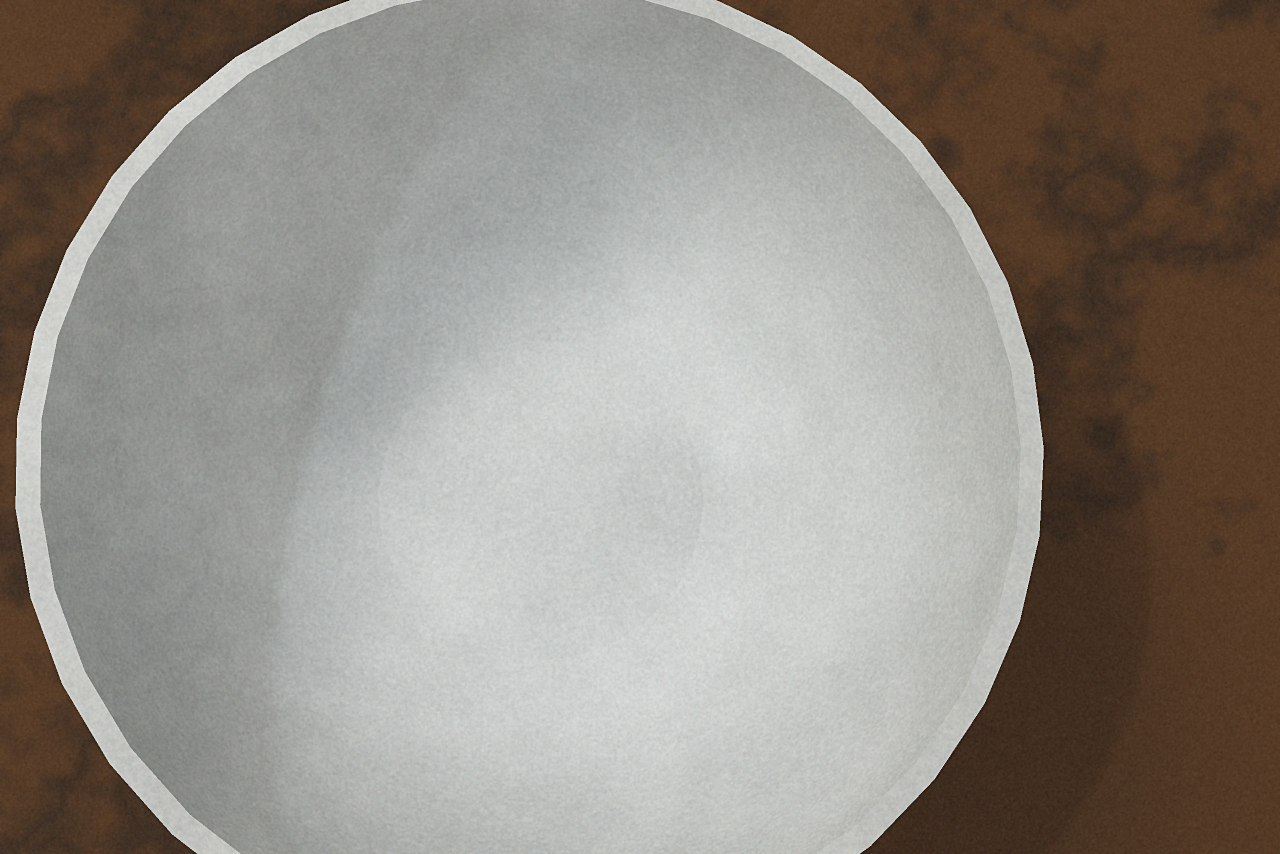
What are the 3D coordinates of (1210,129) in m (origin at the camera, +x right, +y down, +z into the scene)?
(0.099, -0.052, 0.266)

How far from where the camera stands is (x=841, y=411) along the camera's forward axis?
0.23 m

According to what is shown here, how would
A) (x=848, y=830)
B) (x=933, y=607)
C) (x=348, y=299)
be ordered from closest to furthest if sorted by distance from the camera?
(x=848, y=830) < (x=933, y=607) < (x=348, y=299)

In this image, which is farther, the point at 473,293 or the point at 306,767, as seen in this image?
the point at 473,293

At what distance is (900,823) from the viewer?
238 millimetres

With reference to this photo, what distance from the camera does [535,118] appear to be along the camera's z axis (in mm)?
232

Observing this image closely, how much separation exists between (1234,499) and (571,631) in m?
0.11

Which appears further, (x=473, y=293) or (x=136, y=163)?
(x=473, y=293)

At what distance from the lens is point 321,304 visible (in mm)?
237

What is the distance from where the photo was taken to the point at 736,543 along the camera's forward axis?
24.1 centimetres

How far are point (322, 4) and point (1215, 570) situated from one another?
17.6 centimetres

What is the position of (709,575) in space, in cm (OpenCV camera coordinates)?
(1.1, 2.3, 24.0)

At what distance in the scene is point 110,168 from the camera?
0.831 ft

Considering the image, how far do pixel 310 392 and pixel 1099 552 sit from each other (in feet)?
0.42

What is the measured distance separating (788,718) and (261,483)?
0.283ft

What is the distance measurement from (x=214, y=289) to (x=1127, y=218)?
5.93 inches

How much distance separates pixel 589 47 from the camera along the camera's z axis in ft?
0.72

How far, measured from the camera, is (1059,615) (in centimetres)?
24.6

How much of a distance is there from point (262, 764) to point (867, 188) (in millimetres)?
116

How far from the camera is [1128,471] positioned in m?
0.25

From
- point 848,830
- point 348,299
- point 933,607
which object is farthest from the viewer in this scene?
point 348,299

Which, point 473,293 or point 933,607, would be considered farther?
point 473,293

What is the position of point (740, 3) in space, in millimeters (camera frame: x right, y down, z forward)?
(17, -73, 266)
